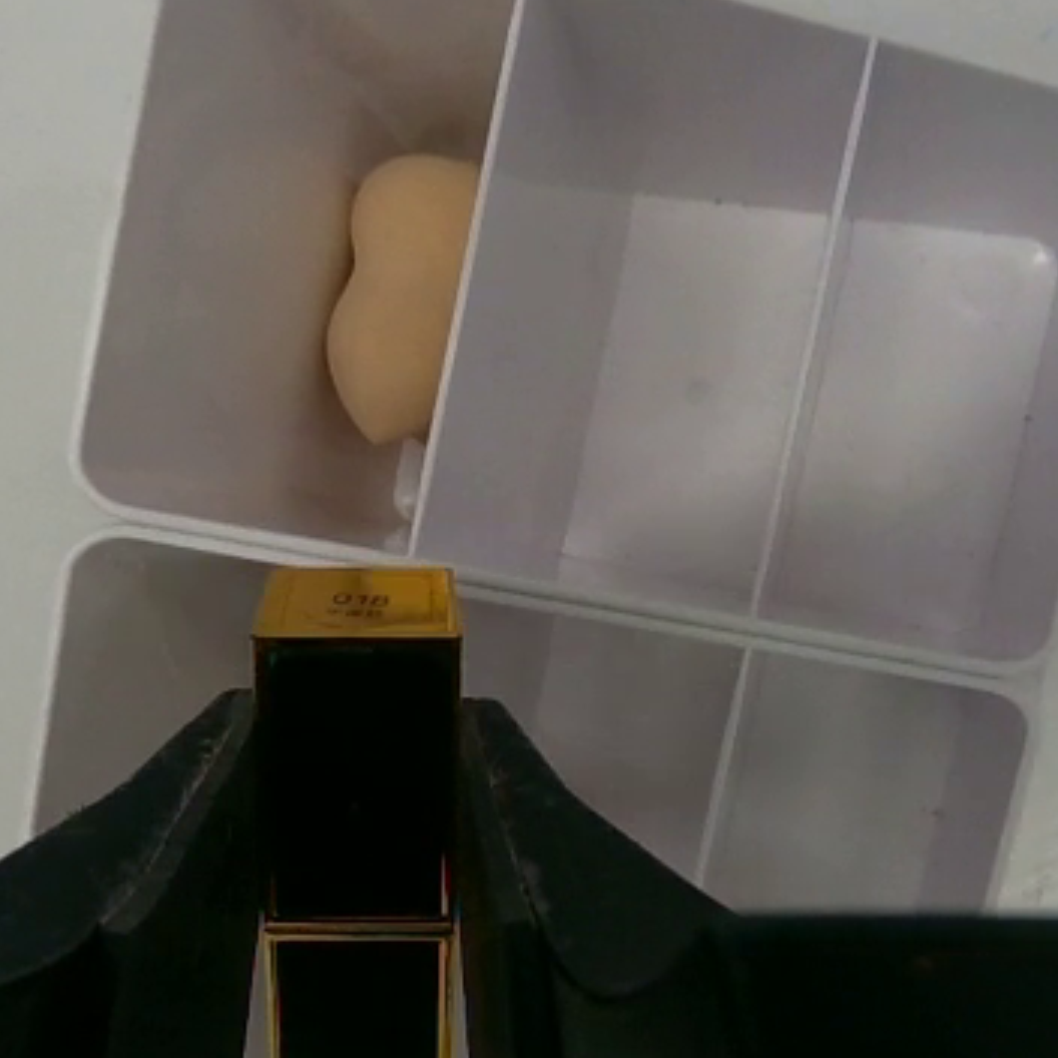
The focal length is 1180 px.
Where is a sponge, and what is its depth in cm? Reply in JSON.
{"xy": [407, 302], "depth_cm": 22.5}
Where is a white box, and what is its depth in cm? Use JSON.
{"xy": [1023, 241], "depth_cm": 25.0}
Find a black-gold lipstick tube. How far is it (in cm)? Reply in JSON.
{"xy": [356, 707], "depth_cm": 13.0}
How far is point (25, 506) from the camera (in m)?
0.340
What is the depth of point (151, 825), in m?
0.099
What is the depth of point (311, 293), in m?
0.229
